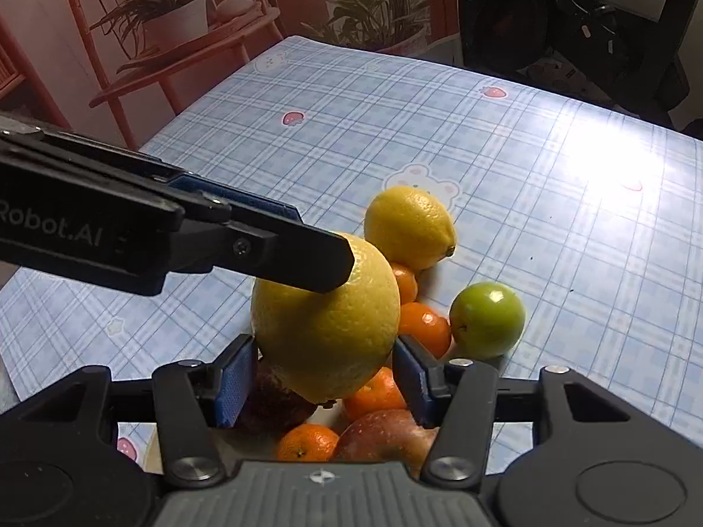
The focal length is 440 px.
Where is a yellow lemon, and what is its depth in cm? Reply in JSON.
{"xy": [408, 224], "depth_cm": 27.3}
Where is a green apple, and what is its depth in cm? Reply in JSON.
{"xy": [487, 314], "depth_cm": 22.5}
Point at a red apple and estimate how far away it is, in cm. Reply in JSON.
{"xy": [389, 433], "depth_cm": 17.7}
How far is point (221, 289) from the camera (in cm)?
33.6
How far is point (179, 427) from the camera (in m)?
0.07
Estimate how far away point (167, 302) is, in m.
0.34
